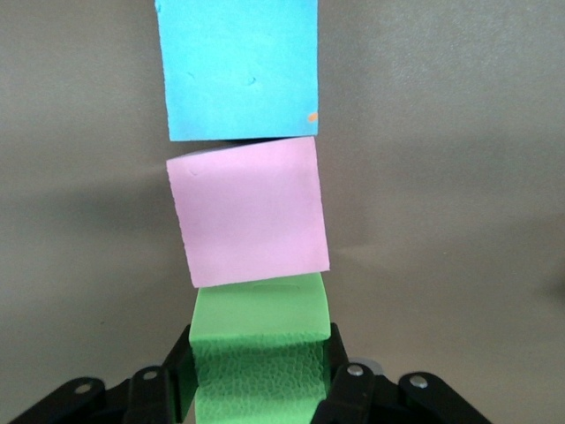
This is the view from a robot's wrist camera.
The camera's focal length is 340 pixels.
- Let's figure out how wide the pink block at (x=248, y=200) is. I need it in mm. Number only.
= 58
